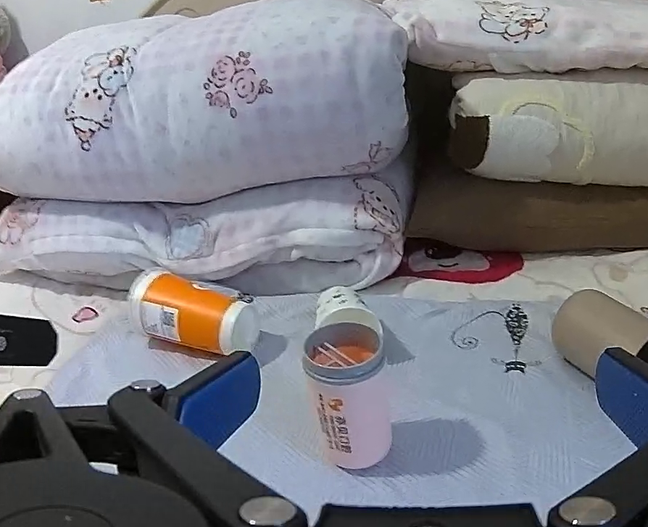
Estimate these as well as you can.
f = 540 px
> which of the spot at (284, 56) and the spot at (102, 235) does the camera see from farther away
the spot at (102, 235)
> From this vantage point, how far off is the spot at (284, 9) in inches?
25.8 inches
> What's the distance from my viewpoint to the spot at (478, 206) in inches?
28.3 inches
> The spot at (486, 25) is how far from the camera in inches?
25.5 inches
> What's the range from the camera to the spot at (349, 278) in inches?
26.8 inches
